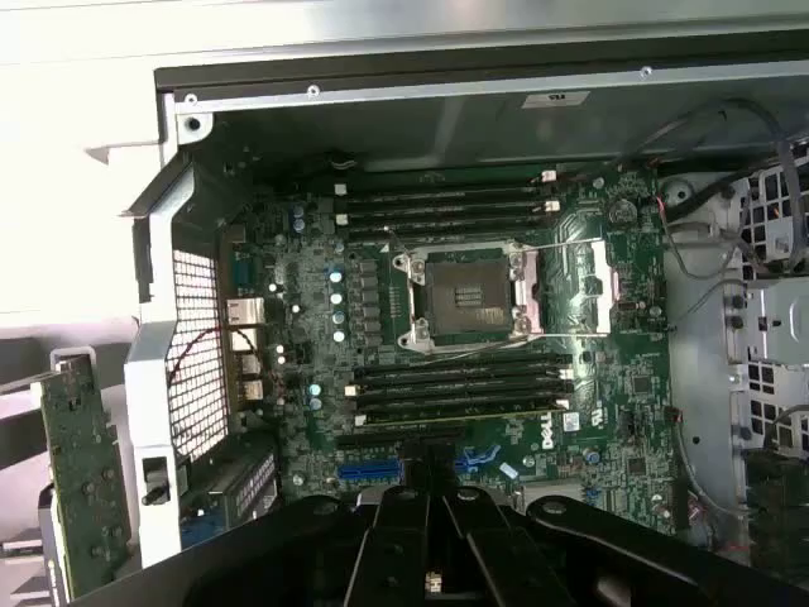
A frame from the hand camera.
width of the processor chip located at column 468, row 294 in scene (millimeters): 59
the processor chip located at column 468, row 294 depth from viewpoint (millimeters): 351
